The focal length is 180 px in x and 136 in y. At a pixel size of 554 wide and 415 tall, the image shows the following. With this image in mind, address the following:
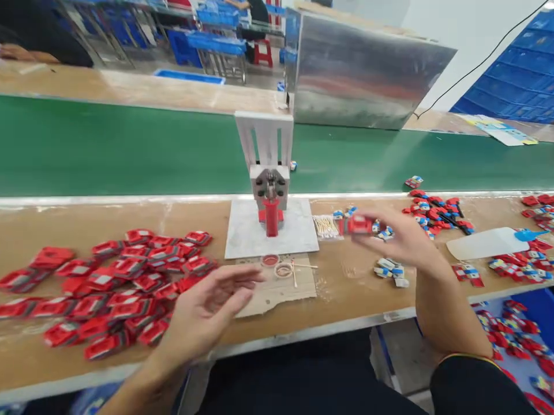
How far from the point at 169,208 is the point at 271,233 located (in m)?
0.32

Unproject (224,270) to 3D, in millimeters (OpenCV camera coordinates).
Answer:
(-59, 97, 230)

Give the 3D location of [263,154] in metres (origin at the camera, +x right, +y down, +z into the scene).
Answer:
(-0.019, -0.107, 0.290)

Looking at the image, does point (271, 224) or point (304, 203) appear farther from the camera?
point (304, 203)

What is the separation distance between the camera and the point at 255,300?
357 millimetres

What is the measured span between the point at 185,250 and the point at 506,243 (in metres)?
0.69

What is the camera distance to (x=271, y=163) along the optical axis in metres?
0.31

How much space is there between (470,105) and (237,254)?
2298mm

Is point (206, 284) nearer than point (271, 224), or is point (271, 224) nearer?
point (206, 284)

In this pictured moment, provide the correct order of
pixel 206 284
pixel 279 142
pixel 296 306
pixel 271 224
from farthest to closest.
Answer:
pixel 296 306
pixel 271 224
pixel 279 142
pixel 206 284

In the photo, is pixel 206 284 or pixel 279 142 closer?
pixel 206 284

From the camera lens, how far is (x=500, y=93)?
1058 mm

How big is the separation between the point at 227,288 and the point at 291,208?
0.900ft

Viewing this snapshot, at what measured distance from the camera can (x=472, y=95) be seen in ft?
3.85

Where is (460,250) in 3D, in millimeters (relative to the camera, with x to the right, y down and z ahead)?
(485, 152, 384)

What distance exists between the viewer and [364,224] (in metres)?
0.23

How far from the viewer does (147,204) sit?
518 millimetres

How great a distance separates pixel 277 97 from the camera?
101.8 centimetres

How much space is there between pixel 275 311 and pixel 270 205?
27.0 cm

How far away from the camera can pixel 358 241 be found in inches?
9.41

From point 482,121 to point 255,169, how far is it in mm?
1808

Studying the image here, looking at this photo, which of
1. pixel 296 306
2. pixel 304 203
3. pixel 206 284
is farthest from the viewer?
pixel 304 203

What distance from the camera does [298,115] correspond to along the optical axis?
78.3cm
